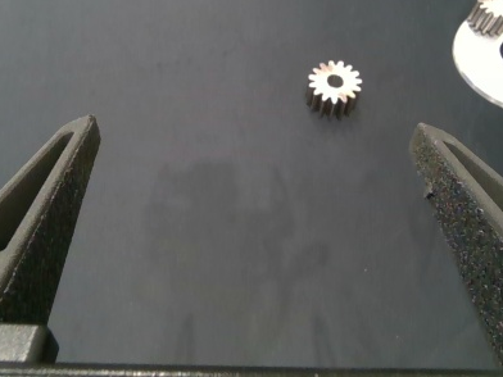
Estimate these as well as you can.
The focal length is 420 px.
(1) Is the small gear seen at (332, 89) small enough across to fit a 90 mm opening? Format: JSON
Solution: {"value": true}
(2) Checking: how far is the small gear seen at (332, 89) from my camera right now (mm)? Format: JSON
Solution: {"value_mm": 396}
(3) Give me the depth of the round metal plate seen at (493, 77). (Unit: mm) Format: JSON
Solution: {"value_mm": 423}
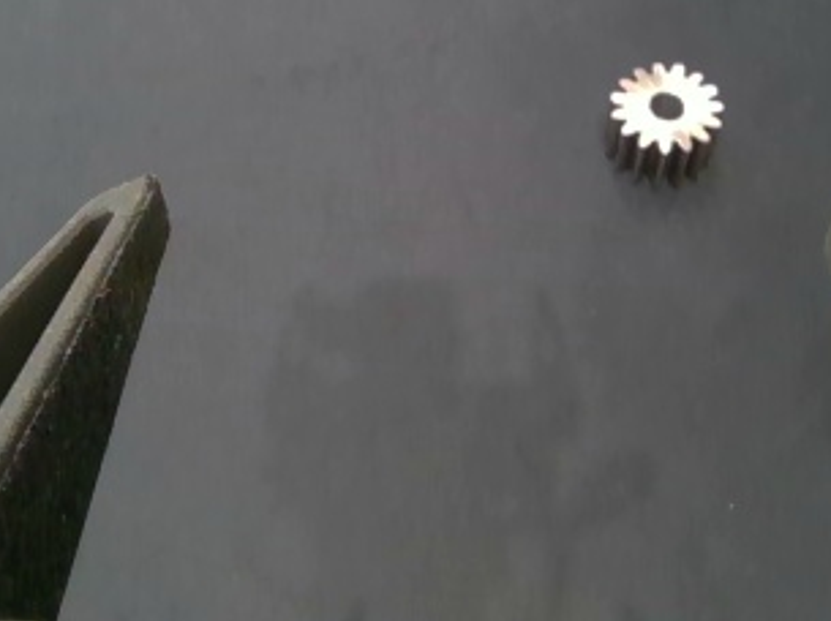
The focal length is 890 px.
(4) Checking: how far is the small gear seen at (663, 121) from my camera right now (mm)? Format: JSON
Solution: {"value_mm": 398}
